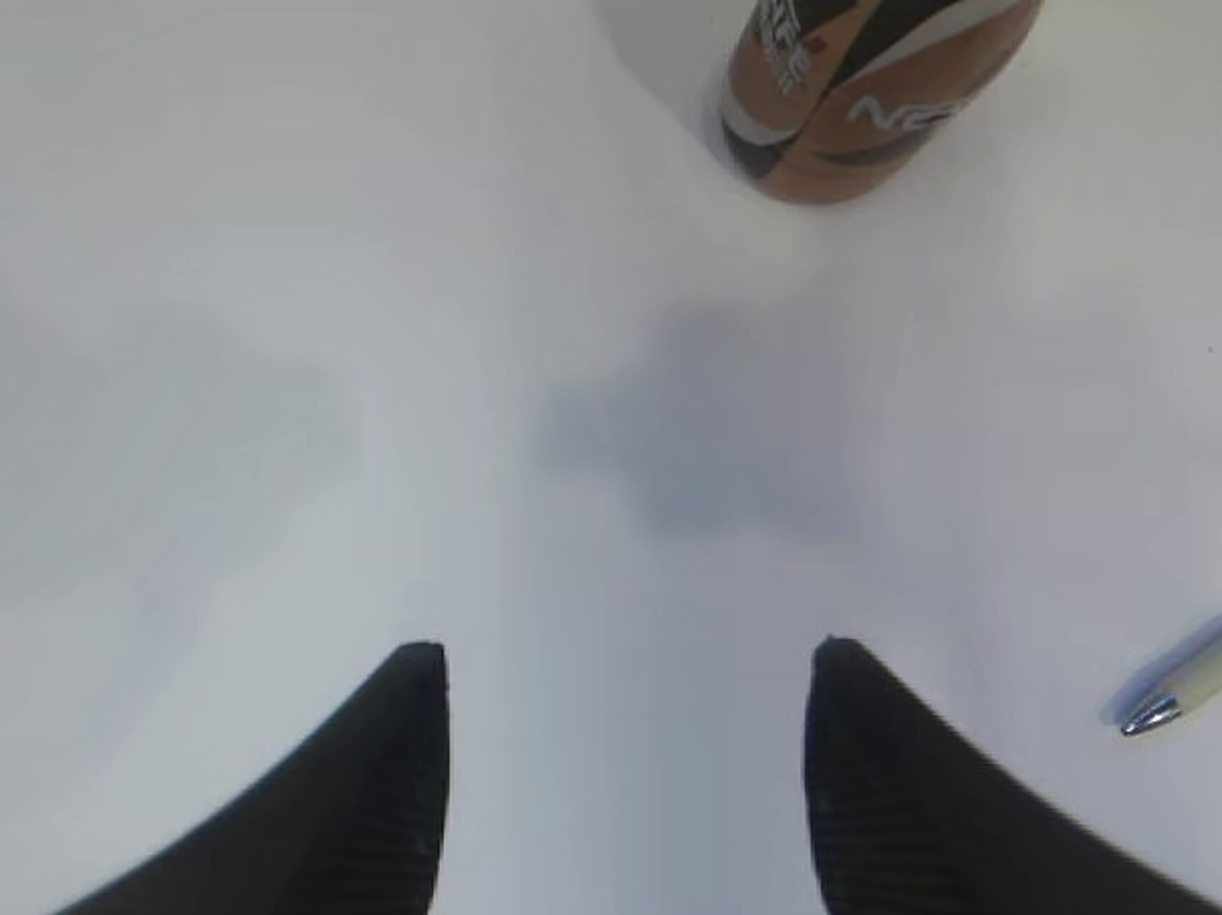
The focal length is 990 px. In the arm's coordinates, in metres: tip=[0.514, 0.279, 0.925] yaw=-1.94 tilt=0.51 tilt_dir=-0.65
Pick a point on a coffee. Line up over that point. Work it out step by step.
Coffee: pixel (872, 91)
Going straight down, the gripper lands at: (535, 635)
Gap right in the image ≈ 0.068 m
Gap up in the image ≈ 0.125 m
Image right, in the arm's axes = (cos(yaw), sin(yaw)) = (cos(-1.94), sin(-1.94)) = (-0.361, -0.933)
Image up, in the arm's axes = (-sin(yaw), cos(yaw)) = (0.933, -0.361)
Move = gap right × image right + gap up × image up = 0.068 × (-0.361, -0.933) + 0.125 × (0.933, -0.361) = (0.092, -0.109) m
Target = tip + move = (0.514, 0.279) + (0.092, -0.109) = (0.606, 0.170) m
Length of the move = √(0.092² + (-0.109)²) = 0.143 m
Lined up before the move (within 0.02 m)? 0.143 ≥ 0.02, so no
